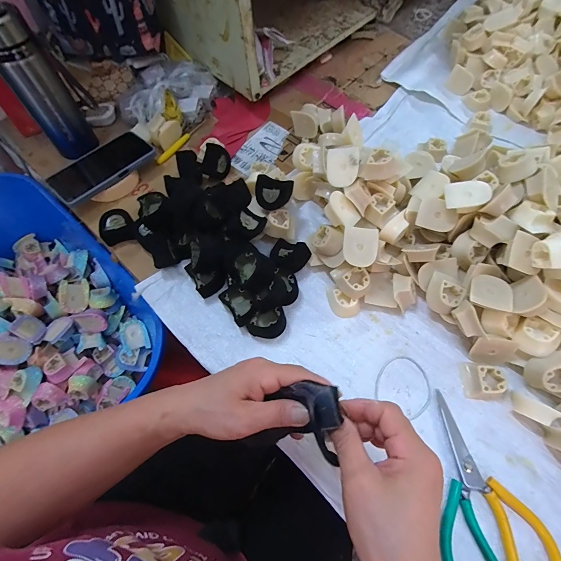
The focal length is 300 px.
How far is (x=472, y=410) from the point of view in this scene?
35.0 centimetres

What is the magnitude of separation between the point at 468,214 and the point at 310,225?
0.21 metres

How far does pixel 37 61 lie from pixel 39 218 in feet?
1.46

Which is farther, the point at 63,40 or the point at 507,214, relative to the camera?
the point at 63,40

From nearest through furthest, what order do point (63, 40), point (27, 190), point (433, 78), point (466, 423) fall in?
point (466, 423)
point (63, 40)
point (433, 78)
point (27, 190)

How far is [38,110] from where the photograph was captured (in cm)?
49.2

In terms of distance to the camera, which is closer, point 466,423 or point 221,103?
point 466,423

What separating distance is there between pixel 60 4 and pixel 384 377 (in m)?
0.68

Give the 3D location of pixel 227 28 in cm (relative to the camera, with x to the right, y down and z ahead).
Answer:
(-8.1, -38.5, 46.3)

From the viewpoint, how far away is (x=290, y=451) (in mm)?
338

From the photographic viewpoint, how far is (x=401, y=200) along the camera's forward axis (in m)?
0.44

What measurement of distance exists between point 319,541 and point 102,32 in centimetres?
77.3

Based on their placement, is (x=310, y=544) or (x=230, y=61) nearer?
(x=310, y=544)

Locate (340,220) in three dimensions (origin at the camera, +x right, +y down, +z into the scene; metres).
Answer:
(0.076, -0.076, 0.382)

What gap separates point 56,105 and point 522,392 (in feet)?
2.43

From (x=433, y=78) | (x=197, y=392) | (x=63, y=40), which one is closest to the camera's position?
(x=197, y=392)

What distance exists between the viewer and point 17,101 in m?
0.50

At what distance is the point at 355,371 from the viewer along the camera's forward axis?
0.37 m

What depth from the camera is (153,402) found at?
265 mm

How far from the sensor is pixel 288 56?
558 millimetres

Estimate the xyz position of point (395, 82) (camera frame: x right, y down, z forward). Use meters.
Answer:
(0.220, -0.378, 0.580)

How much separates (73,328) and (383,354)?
1.692ft

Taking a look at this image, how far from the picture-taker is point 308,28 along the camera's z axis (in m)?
0.59
